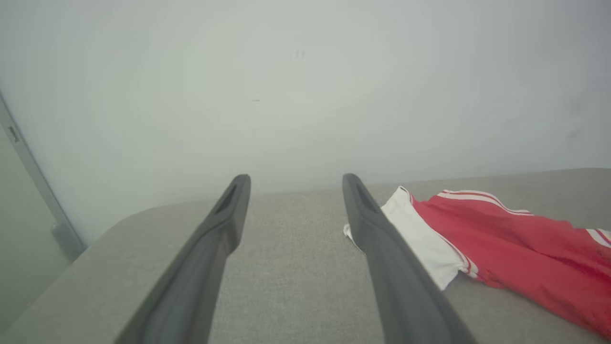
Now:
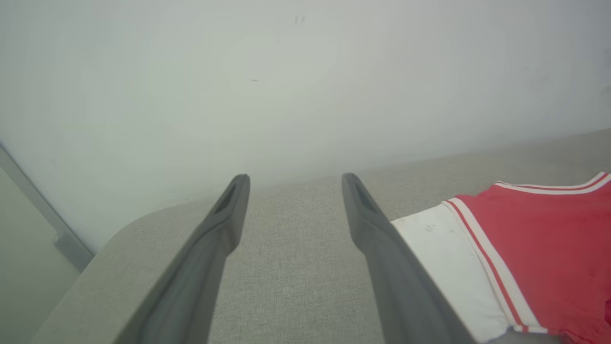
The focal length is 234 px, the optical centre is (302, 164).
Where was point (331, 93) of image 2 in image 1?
[326, 116]
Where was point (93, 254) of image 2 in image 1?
[85, 245]
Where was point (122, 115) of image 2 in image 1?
[138, 117]
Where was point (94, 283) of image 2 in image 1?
[96, 260]
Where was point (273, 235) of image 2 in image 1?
[262, 231]
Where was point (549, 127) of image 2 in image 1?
[523, 164]
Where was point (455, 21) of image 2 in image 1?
[437, 65]
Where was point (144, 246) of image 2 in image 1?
[145, 233]
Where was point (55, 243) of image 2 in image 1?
[52, 231]
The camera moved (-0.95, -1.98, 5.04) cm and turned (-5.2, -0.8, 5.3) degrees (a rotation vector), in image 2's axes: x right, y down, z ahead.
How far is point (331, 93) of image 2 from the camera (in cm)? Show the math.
Match in image 1: (326, 116)
Lens distortion: small
Corrected for the turn = (326, 116) rotated by (5.2, 0.8, -5.3) degrees = (324, 91)
Shift in x = 324 - 331 = -7 px, too small to triangulate
Depth ≈ 49.0 cm
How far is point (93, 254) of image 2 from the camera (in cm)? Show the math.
Match in image 1: (85, 245)
Lens distortion: too large to triangulate
Depth ≈ 68.1 cm
